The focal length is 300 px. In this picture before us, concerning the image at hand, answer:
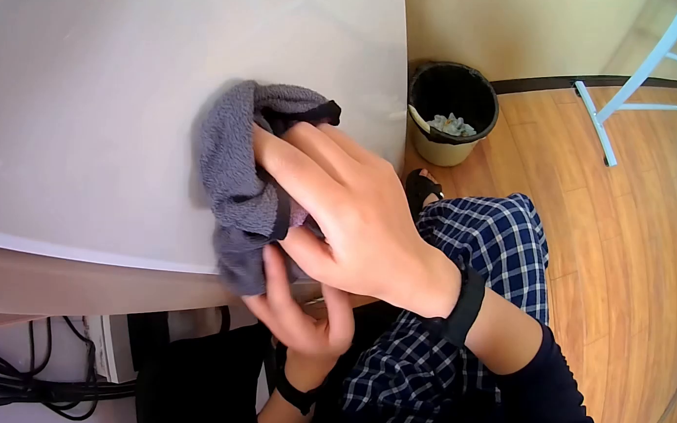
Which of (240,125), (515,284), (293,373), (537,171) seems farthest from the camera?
(537,171)

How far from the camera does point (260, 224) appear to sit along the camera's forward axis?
0.131 metres

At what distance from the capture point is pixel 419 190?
2.879 ft

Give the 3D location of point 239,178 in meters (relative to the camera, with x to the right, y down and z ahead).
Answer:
(-0.042, -0.014, 0.124)

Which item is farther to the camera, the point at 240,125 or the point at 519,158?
the point at 519,158

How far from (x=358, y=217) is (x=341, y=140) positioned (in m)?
0.046

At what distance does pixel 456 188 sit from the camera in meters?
1.037

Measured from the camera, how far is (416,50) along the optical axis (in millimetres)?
766

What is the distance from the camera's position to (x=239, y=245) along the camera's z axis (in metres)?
0.160

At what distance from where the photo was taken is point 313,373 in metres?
0.262

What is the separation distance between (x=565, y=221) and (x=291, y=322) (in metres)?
1.174

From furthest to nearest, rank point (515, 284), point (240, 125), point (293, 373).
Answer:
point (515, 284) → point (293, 373) → point (240, 125)

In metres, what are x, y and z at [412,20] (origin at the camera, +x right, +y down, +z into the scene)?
(0.205, -0.501, 0.666)

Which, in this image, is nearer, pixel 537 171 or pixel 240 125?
pixel 240 125

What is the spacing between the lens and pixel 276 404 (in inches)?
11.81

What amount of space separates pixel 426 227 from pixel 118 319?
2.111ft

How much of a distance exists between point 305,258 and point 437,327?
11.0cm

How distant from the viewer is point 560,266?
87.9 cm

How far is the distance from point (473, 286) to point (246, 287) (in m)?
0.153

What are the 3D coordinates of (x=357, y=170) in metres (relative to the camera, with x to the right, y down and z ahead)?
(0.010, -0.020, 0.150)

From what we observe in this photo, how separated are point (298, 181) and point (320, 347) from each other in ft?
0.453

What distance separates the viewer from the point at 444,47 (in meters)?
0.763
